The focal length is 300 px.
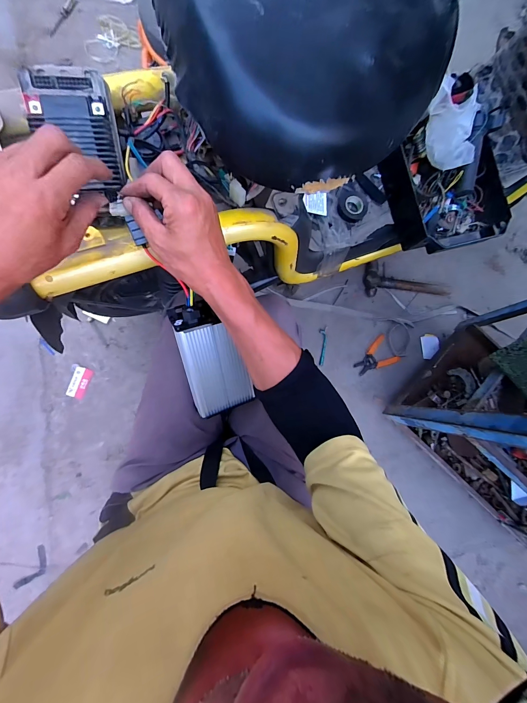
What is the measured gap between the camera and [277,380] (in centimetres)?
35.5

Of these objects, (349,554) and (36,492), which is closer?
(349,554)

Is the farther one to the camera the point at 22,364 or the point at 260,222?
the point at 22,364

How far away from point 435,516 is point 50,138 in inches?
50.17

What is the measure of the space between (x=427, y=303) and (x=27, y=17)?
1.58 m

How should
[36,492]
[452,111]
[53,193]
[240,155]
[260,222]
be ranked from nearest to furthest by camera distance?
[53,193] < [240,155] < [260,222] < [452,111] < [36,492]

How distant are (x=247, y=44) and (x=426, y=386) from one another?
0.89m

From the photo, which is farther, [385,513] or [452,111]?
[452,111]

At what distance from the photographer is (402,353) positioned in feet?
3.22

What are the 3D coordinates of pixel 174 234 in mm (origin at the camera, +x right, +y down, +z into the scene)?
(-89, -117, 304)

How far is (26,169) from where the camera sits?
0.789ft

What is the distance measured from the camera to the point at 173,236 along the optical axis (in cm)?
30.5

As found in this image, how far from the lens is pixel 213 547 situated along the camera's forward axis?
0.27 metres

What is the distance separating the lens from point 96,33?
987 millimetres

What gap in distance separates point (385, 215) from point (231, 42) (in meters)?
0.49

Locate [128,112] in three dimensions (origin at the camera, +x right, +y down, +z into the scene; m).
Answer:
(-0.174, -0.309, 0.393)

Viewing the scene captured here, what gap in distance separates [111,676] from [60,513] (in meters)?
0.86

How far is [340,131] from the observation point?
0.924ft

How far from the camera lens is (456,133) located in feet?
1.68

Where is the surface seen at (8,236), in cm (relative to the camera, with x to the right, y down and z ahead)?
(-20.6, -9.3, 24.6)

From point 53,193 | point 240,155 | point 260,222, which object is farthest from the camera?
point 260,222

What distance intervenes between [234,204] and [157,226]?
0.15 m

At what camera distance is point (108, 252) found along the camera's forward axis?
371mm
